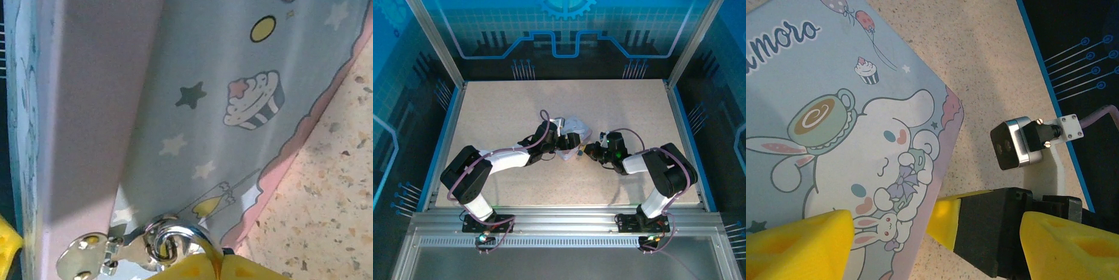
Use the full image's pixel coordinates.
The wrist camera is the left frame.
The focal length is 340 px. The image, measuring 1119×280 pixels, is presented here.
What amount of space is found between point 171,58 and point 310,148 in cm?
6.0

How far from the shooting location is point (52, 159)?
63 mm

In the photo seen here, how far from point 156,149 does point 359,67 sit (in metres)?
0.058

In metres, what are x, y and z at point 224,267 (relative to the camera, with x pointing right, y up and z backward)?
(0.009, -0.031, -0.080)

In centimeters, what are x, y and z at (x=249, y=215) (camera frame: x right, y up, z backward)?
(2.3, -2.7, -11.8)

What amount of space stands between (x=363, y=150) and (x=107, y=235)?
0.233 ft

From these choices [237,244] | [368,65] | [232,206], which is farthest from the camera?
[237,244]

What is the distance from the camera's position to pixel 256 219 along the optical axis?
0.409 ft

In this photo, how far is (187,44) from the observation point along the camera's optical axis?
61mm

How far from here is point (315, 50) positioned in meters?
0.076

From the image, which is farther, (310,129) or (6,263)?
(6,263)

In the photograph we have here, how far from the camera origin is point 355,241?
0.289 feet

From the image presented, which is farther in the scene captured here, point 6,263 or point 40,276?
point 6,263

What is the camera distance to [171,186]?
86mm

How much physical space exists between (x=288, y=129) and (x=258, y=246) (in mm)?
54

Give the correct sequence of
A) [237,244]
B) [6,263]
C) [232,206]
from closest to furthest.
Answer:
[232,206] < [237,244] < [6,263]

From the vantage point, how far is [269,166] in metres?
0.101

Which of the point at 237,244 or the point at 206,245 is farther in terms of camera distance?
the point at 237,244

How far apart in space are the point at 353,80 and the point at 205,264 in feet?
0.205

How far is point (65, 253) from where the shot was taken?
0.274 ft

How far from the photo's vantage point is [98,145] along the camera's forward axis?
0.064 metres

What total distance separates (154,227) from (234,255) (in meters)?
0.023

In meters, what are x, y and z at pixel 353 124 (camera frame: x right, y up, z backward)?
(0.046, 0.004, -0.088)
